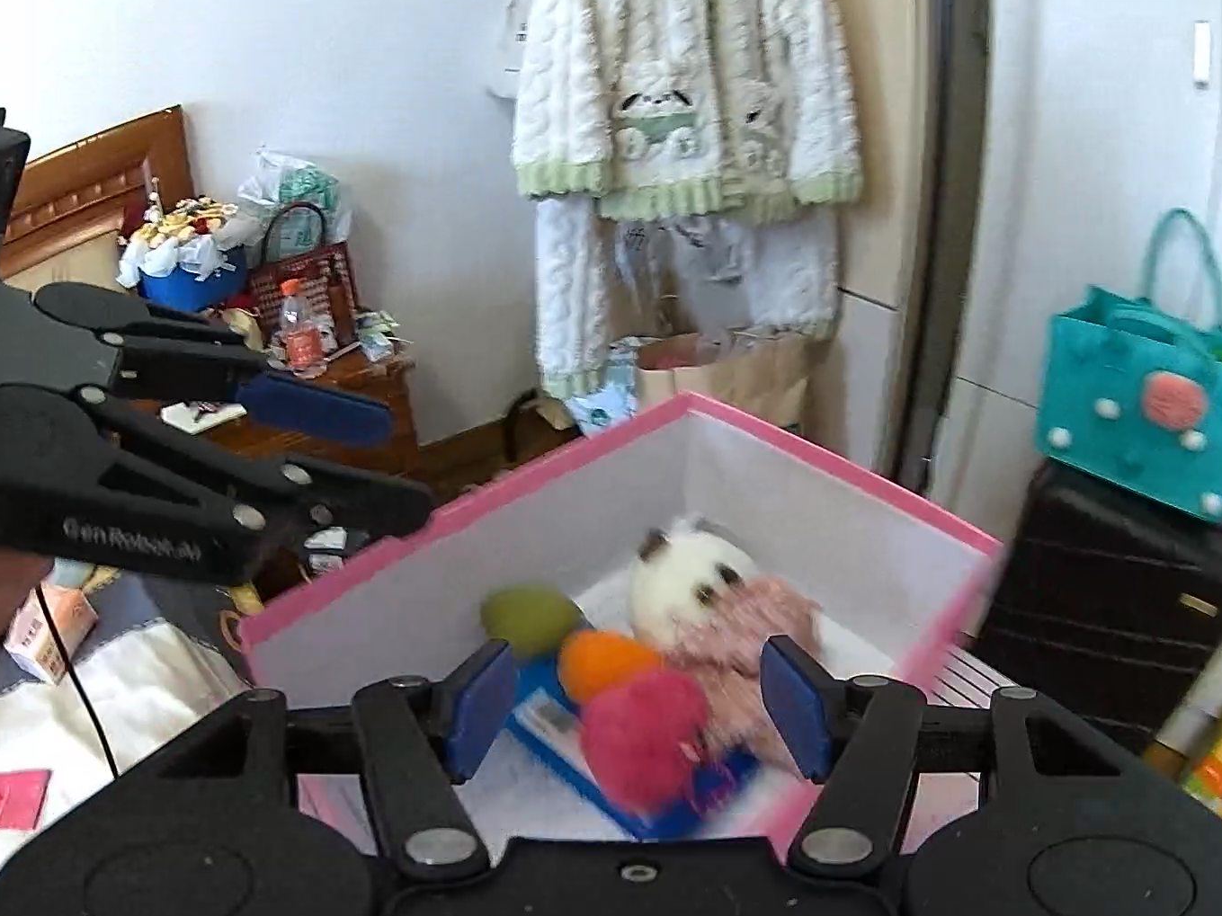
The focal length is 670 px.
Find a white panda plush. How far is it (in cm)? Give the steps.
Pixel: (690, 577)
Opposite edges: (629, 619), (722, 535)
Size in pixels = sqrt((722 - 629)^2 + (619 - 535)^2) = 125 px
Physical size: about 6.4 cm
Depth = focal length * physical size / size in pixels = 670 * 6.4 / 125 = 34.3 cm
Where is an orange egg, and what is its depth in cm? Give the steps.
Pixel: (604, 664)
Opposite edges: (560, 680), (638, 641)
Size in pixels = sqrt((638 - 560)^2 + (680 - 641)^2) = 87 px
Physical size: about 4.3 cm
Depth = focal length * physical size / size in pixels = 670 * 4.3 / 87 = 33.1 cm
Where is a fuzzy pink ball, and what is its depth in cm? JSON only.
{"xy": [645, 739], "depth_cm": 27.2}
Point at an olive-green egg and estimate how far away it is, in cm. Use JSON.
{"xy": [525, 619], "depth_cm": 34.2}
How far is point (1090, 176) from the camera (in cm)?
67.0
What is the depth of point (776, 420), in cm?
120.3
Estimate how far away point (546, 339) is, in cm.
103.3
